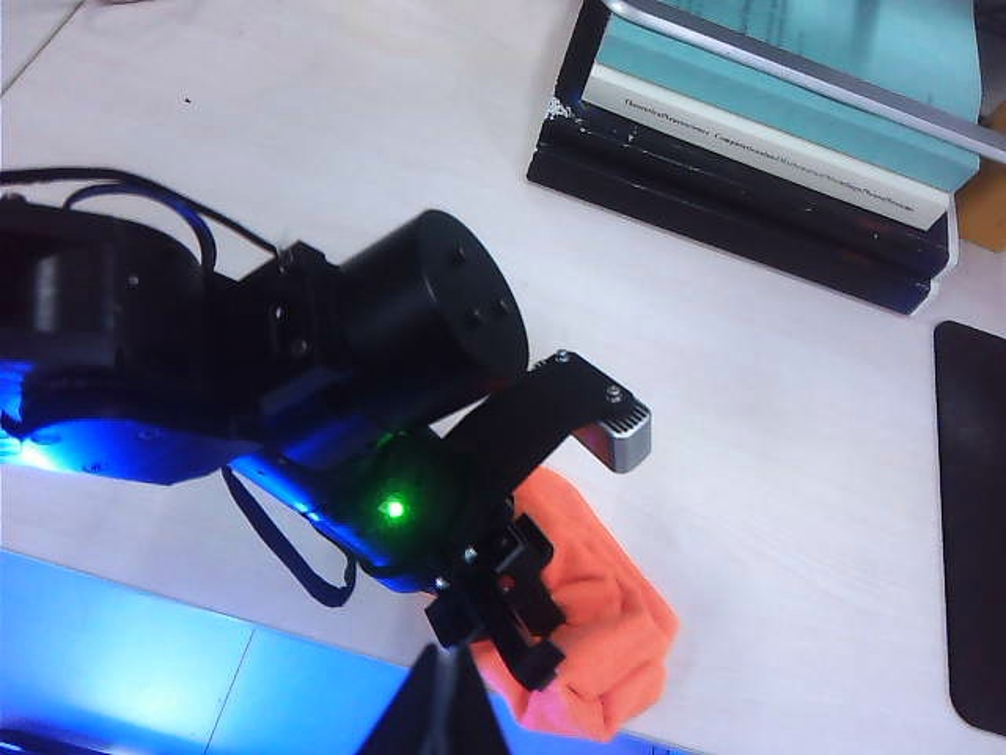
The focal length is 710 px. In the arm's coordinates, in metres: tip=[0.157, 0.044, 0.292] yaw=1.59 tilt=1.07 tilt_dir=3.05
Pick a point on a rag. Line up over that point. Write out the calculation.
Rag: at (590, 622)
Where the gripper would land: (382, 737)
Gap right in the picture ≈ 0.089 m
Gap up in the picture ≈ 0.047 m
Picture right, in the arm's axes = (cos(yaw), sin(yaw)) = (cos(1.59), sin(1.59)) = (-0.019, 1.000)
Picture up, in the arm's axes = (-sin(yaw), cos(yaw)) = (-1.000, -0.019)
Move = gap right × picture right + gap up × picture up = 0.089 × (-0.019, 1.000) + 0.047 × (-1.000, -0.019) = (-0.049, 0.088) m
Goal = tip + move = (0.157, 0.044) + (-0.049, 0.088) = (0.108, 0.132) m
Distance to move = √((-0.049)² + 0.088²) = 0.101 m
Already lined up (within 0.02 m)? 0.101 ≥ 0.02, so no
